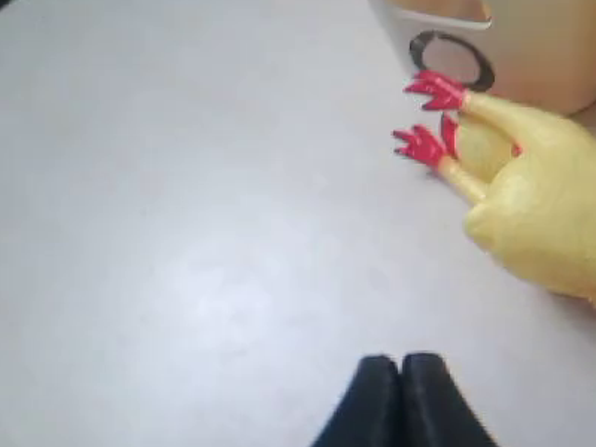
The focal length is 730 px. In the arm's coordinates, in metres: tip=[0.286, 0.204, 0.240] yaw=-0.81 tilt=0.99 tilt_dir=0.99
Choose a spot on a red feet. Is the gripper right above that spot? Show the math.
Red feet: at (447, 94)
Spot straight below the gripper: below the image
Error right in the image ~ -0.040 m
Error up in the image ~ 0.271 m
Image right, in the arm's axes = (cos(yaw), sin(yaw)) = (cos(-0.81), sin(-0.81)) = (0.689, -0.724)
Image up, in the arm's axes = (-sin(yaw), cos(yaw)) = (0.724, 0.689)
Move = error right * image right + error up * image up = -0.040 * (0.689, -0.724) + 0.271 * (0.724, 0.689) = (0.169, 0.216) m
Target = tip + move = (0.286, 0.204) + (0.169, 0.216) = (0.455, 0.420) m
Length of the move = sqrt(0.169**2 + 0.216**2) = 0.274 m
Lined up (within 0.02 m)? 0.274 >= 0.02, so no
